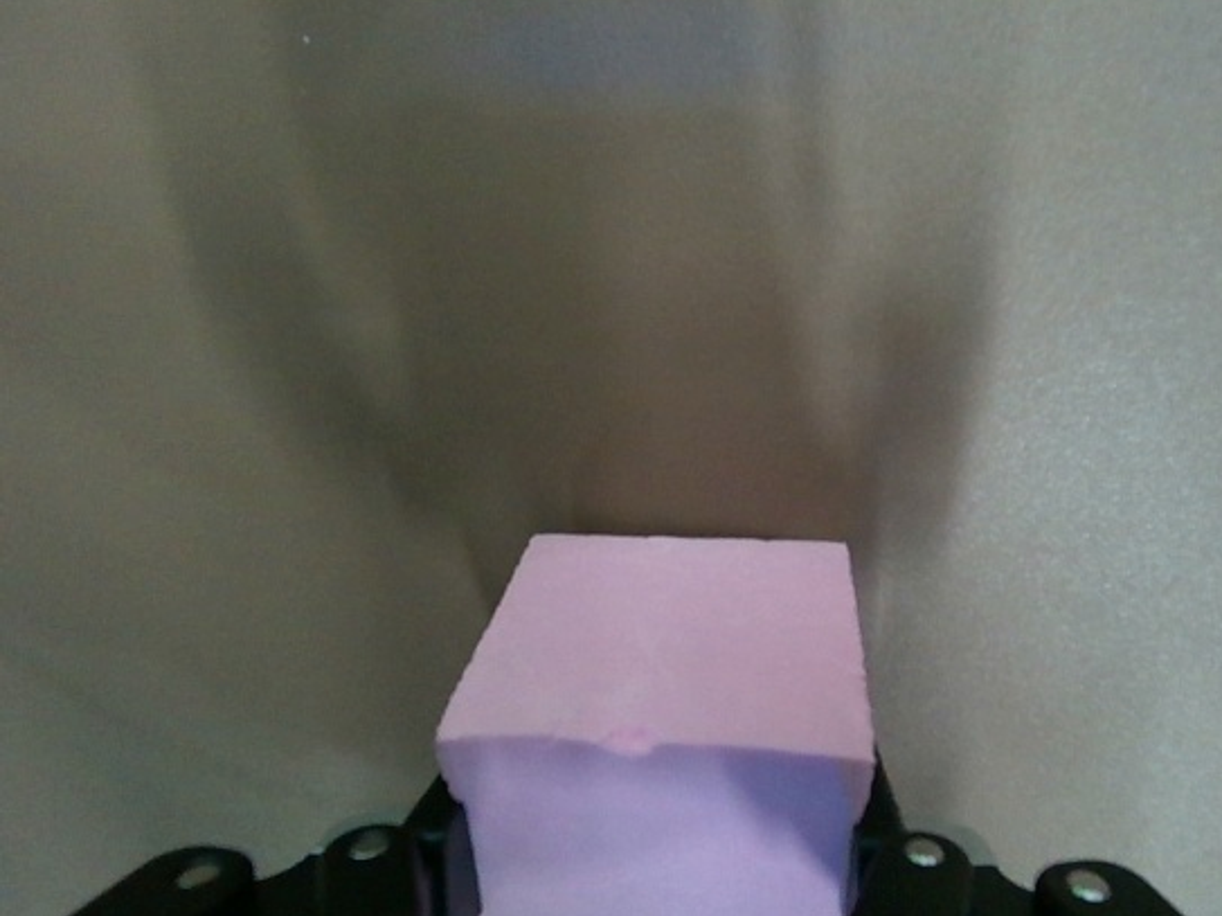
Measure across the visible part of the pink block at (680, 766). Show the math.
Physical size ~ 6.0 cm
Opposite edges: (442, 766), (872, 766)
Apparent size = 872 - 442 = 430 px
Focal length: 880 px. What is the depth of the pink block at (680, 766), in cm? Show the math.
Distance = focal length * physical size / apparent size = 880 * 6.0 / 430 = 12.3 cm
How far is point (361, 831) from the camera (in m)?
0.117
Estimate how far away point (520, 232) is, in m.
0.152
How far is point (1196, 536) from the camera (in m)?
0.153
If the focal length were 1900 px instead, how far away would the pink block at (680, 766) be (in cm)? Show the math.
Distance = focal length * physical size / apparent size = 1900 * 6.0 / 430 = 26.5 cm
